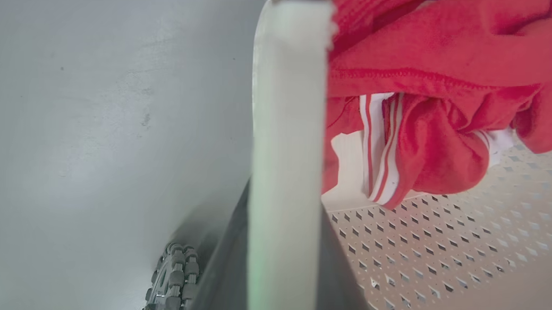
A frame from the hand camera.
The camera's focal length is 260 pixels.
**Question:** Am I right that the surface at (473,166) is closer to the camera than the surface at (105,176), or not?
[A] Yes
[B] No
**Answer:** [A] Yes

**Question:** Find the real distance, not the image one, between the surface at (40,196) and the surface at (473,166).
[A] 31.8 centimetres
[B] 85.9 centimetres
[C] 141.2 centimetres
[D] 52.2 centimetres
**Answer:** [D] 52.2 centimetres

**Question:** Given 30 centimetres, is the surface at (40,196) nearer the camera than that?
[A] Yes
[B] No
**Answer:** [B] No

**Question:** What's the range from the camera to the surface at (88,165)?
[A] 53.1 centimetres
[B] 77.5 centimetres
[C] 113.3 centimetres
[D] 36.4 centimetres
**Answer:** [D] 36.4 centimetres

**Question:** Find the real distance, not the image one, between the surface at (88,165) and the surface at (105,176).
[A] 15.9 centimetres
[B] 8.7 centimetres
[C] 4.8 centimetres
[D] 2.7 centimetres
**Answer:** [D] 2.7 centimetres

